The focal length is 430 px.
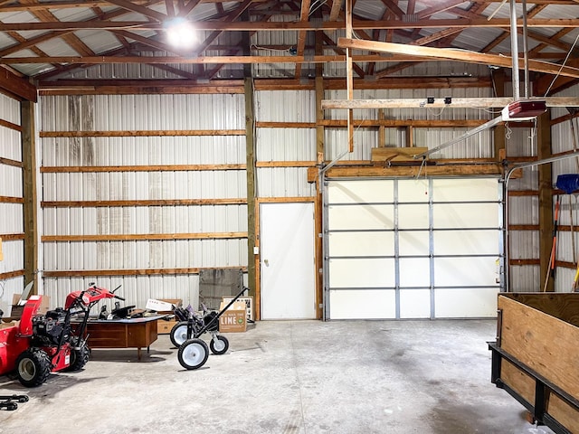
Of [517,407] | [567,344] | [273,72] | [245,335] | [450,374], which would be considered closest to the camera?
[567,344]

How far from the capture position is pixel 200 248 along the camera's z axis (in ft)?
29.7

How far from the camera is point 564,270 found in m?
8.61

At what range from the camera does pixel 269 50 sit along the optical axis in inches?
361

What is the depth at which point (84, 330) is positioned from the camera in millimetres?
6047

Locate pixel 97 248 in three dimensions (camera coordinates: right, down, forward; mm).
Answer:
(-4017, 652, 8961)

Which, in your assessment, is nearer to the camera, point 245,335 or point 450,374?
point 450,374

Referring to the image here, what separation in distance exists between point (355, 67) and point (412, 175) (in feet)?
8.62

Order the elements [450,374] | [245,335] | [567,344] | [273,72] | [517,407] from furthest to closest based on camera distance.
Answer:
1. [273,72]
2. [245,335]
3. [450,374]
4. [517,407]
5. [567,344]

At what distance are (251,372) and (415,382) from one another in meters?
2.12

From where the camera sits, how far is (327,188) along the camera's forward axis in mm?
8969

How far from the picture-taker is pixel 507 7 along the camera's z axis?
688 centimetres

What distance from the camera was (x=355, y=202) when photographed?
899cm

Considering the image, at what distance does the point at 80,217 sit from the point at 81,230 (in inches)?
10.5

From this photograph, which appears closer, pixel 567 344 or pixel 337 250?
pixel 567 344

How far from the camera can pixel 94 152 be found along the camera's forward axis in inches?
354

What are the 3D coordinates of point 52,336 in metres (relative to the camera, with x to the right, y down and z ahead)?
(-3.04, 1.53, 5.49)

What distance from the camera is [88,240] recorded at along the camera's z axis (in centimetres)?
895

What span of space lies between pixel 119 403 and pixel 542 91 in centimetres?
940

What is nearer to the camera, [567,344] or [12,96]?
[567,344]

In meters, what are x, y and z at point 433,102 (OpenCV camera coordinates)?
(1.86, -1.48, 5.53)

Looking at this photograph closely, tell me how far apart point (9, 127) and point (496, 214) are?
9.88 m

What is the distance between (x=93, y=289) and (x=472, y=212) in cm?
730
